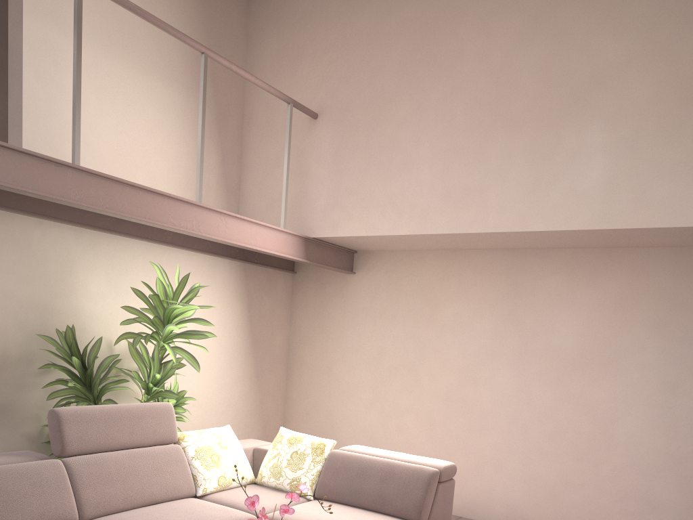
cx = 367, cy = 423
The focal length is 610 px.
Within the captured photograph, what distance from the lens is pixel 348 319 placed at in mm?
5731

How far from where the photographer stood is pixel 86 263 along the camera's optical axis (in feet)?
13.7

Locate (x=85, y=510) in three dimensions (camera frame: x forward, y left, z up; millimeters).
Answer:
(3174, 1457, -449)

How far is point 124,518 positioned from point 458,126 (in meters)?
3.41

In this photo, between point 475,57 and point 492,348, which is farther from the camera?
point 492,348

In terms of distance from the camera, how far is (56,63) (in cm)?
393

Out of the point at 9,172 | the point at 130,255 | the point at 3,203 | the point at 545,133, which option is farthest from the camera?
the point at 130,255

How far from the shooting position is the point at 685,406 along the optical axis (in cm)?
430

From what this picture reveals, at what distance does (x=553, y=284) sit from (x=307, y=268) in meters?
2.39

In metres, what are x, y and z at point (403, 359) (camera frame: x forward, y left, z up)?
(5.45, -0.32, 0.57)

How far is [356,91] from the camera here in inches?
186

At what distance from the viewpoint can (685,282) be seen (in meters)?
4.25

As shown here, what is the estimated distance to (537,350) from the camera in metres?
4.82

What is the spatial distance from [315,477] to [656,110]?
306 centimetres

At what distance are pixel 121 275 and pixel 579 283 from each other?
338cm

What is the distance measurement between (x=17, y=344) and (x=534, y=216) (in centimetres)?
344

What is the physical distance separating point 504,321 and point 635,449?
4.62 feet

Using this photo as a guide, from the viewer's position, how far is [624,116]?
12.3 ft

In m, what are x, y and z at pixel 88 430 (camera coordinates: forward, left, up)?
(3.33, 1.52, -0.03)

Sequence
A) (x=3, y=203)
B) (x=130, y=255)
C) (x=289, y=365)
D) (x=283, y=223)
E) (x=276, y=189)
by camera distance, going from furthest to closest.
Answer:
(x=289, y=365) > (x=276, y=189) > (x=283, y=223) > (x=130, y=255) > (x=3, y=203)

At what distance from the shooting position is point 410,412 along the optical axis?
5.45 m

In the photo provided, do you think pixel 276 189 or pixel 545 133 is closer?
pixel 545 133

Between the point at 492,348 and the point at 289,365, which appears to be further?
the point at 289,365
